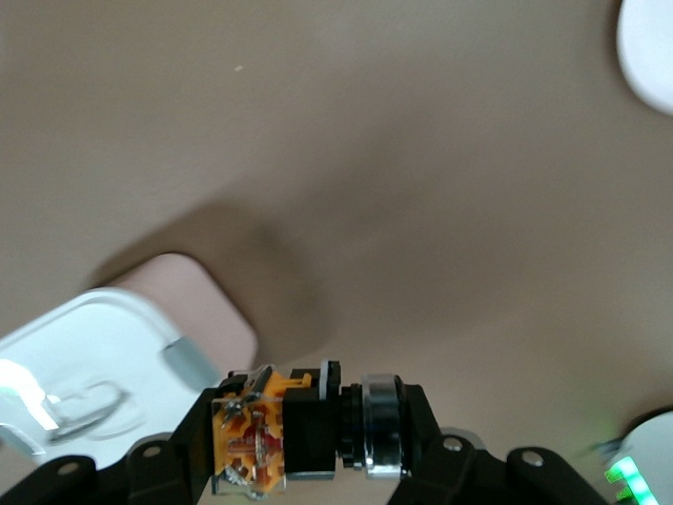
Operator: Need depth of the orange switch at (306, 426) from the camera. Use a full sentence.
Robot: In camera coordinates, the orange switch at (306, 426) has a depth of 13.4 cm.
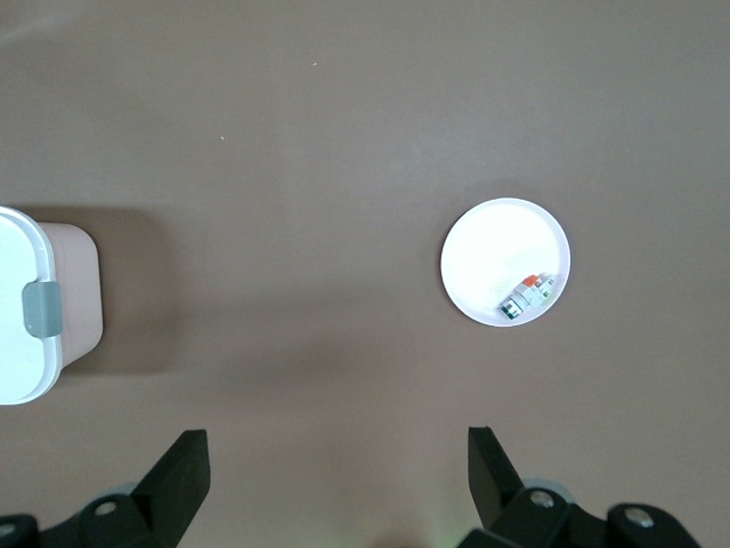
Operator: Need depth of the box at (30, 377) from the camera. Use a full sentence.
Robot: In camera coordinates, the box at (30, 377) has a depth of 51.5 cm.
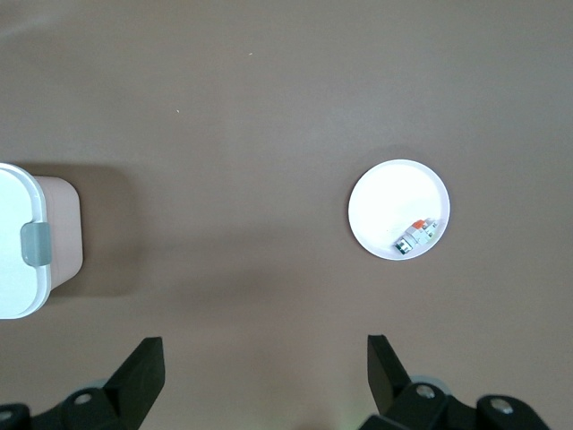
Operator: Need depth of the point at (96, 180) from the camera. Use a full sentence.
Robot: In camera coordinates, the point at (96, 180) has a depth of 64.9 cm.
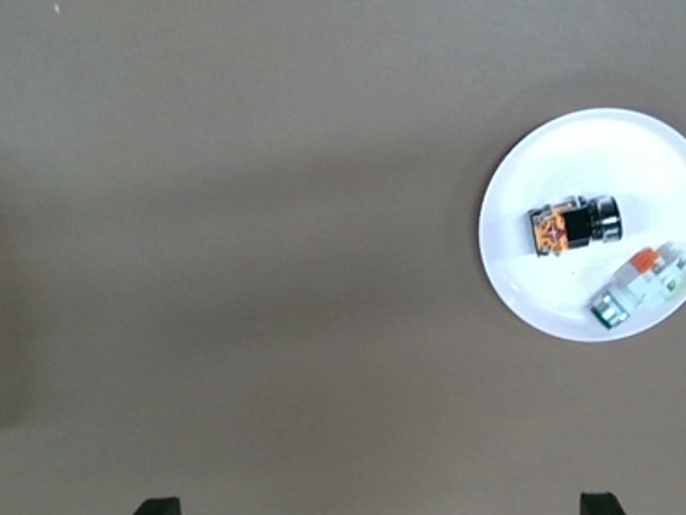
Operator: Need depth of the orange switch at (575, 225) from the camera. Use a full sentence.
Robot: In camera coordinates, the orange switch at (575, 225) has a depth of 49.3 cm.
